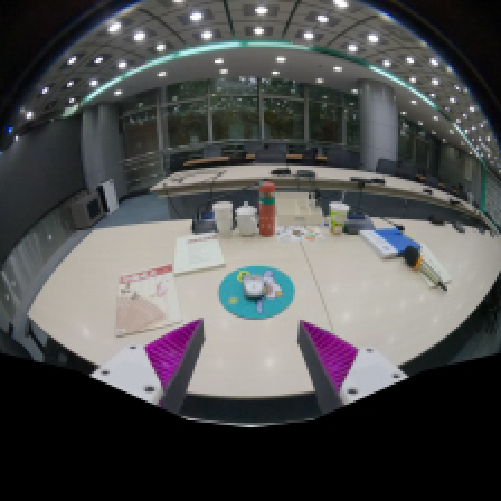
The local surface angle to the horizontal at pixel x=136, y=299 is 0 deg.
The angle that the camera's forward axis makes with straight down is 56 deg.
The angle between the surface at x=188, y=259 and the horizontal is 2 deg.
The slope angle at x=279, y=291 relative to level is 2 deg.
